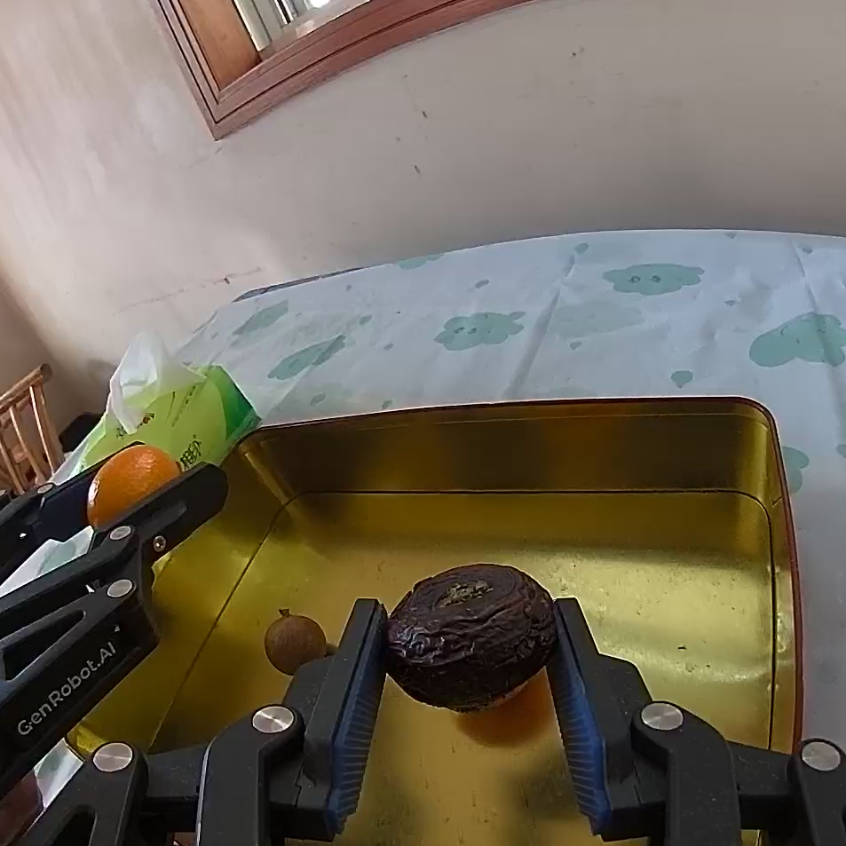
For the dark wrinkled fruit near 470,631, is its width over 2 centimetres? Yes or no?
yes
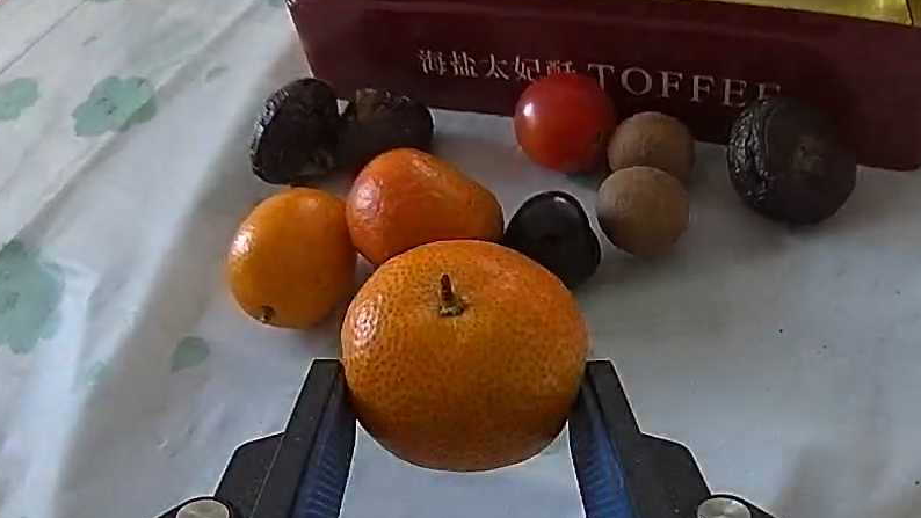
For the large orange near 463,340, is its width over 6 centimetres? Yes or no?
no
